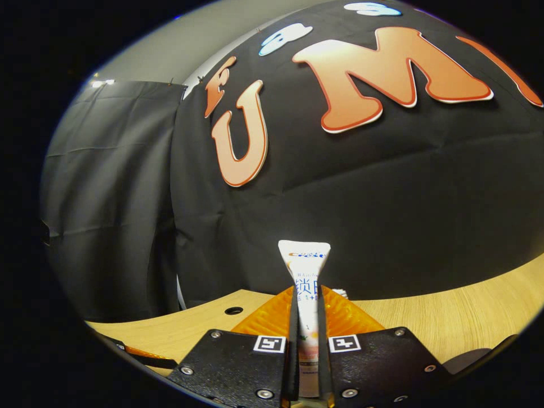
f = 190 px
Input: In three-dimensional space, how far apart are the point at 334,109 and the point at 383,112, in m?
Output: It comes to 0.090 m.
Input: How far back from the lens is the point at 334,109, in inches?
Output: I'd estimate 10.6 in.
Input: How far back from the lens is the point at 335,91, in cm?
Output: That's 25.9 cm.
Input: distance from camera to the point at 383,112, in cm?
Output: Approximately 21.0 cm.
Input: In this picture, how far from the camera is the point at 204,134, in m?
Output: The camera is 0.669 m from the point at 204,134.
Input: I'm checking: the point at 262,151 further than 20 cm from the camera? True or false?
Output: True
